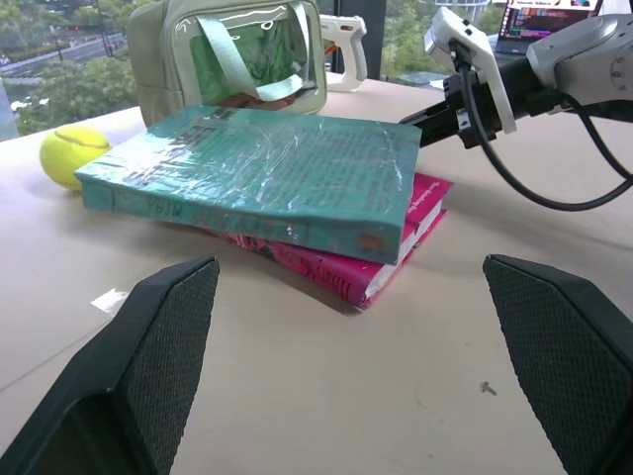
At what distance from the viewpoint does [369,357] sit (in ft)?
0.680

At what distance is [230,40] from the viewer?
1.357ft

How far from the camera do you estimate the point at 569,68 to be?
0.281 meters

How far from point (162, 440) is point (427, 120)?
33.2 cm

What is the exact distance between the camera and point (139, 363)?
0.061m

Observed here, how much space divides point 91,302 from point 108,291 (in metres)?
0.012

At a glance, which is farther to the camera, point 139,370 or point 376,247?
point 376,247

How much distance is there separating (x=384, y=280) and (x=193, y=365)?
18.2 cm

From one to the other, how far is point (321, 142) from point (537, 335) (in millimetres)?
269

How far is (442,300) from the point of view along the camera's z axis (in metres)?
0.243

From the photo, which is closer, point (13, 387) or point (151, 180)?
point (13, 387)

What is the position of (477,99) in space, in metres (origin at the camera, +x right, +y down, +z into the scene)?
(0.125, -0.110, 0.301)

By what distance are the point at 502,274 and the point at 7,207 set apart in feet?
1.344

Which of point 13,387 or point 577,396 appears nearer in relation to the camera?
point 577,396

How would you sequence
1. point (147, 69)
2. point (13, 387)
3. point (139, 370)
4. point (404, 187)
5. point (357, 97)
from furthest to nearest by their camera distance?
1. point (357, 97)
2. point (147, 69)
3. point (404, 187)
4. point (13, 387)
5. point (139, 370)

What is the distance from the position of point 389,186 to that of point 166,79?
0.279m

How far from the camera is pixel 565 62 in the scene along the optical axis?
28.0 centimetres

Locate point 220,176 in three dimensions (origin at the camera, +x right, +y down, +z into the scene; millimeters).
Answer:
(-72, -47, 290)

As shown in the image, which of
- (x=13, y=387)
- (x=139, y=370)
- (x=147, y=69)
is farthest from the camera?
(x=147, y=69)

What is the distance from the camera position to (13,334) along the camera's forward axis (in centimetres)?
22.0

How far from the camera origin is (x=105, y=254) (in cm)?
27.8

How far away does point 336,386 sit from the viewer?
0.631ft

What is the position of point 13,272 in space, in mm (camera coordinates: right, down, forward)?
(-209, 22, 264)
